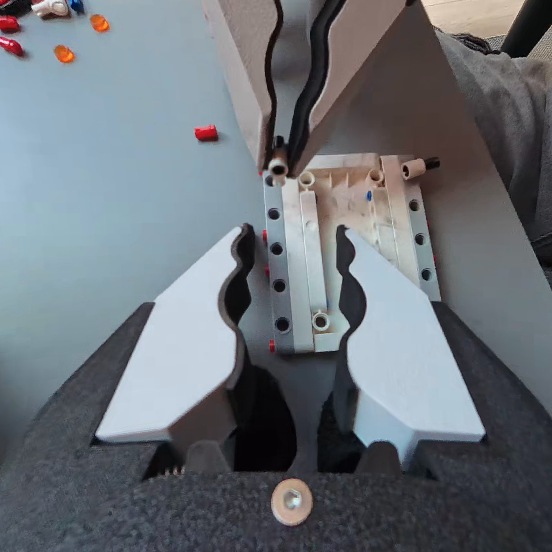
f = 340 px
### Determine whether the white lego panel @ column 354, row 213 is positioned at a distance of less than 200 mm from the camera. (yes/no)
yes

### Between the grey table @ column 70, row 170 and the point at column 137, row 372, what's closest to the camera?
point at column 137, row 372

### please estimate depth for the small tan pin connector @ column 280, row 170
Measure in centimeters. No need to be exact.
13

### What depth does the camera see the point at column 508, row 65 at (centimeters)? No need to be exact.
32

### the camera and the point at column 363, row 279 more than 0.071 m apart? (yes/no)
yes

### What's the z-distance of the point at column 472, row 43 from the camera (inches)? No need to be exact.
13

